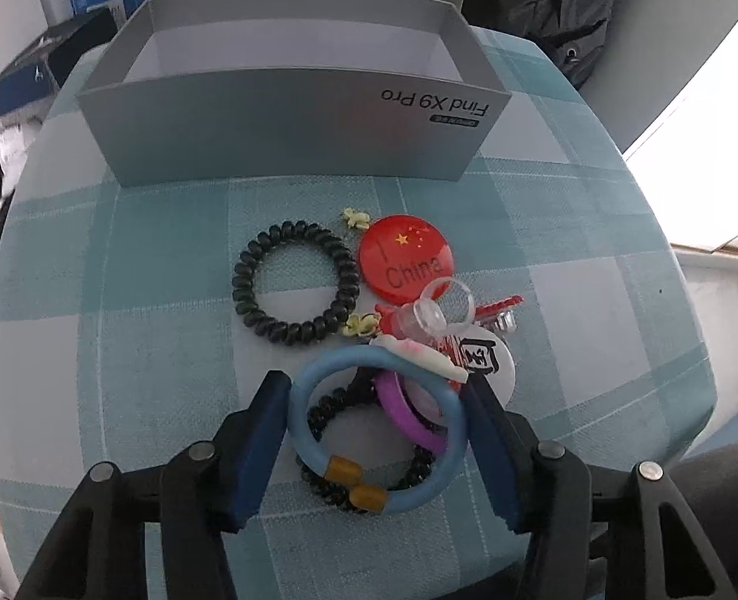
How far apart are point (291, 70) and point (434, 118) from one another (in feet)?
0.206

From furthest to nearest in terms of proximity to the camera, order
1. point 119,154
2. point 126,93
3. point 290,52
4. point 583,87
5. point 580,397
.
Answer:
point 583,87, point 290,52, point 580,397, point 119,154, point 126,93

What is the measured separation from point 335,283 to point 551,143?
0.186 meters

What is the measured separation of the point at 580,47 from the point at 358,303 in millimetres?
467

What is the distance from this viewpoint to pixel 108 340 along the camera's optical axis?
0.391 feet

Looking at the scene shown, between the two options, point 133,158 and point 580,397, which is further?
point 580,397

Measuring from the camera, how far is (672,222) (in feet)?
1.799

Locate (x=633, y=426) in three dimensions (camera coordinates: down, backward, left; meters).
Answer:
(0.070, -0.147, -0.143)

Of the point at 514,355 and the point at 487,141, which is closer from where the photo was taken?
the point at 514,355

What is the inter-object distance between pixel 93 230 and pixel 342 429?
0.147m

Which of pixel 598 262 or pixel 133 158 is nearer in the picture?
pixel 133 158

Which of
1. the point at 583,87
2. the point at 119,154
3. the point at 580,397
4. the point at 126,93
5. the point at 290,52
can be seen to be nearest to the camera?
the point at 126,93

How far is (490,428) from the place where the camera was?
85 millimetres

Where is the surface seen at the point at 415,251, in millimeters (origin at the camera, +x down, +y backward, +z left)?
(-21, -153, -20)

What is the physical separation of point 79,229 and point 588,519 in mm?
214

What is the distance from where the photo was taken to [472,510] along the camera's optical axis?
0.123 meters

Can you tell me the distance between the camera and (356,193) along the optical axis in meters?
0.165

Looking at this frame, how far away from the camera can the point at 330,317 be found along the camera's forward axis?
135 mm

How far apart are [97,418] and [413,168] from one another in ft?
0.599

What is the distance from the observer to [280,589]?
99 mm

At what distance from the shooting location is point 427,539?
0.116 metres

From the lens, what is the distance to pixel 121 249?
13.3 cm

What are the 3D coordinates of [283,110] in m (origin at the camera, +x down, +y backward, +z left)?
(-0.073, -0.123, 0.033)
